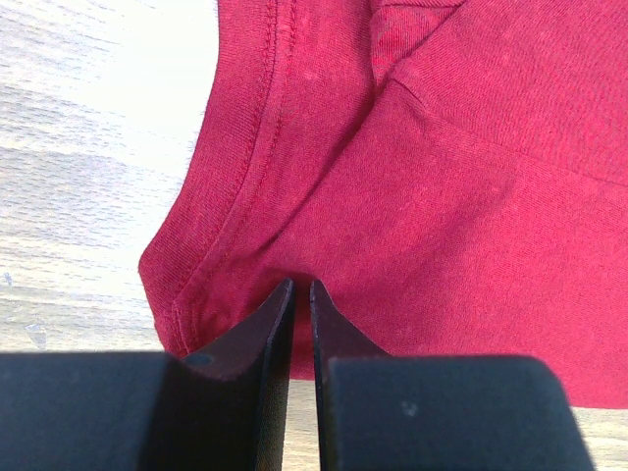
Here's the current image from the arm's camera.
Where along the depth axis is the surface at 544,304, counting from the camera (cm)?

16.5cm.

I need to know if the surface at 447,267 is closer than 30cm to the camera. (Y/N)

Y.

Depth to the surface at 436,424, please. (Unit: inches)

1.2in.

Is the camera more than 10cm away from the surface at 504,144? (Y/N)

Y.

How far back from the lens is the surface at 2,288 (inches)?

5.7in.

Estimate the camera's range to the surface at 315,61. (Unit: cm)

13.2cm.

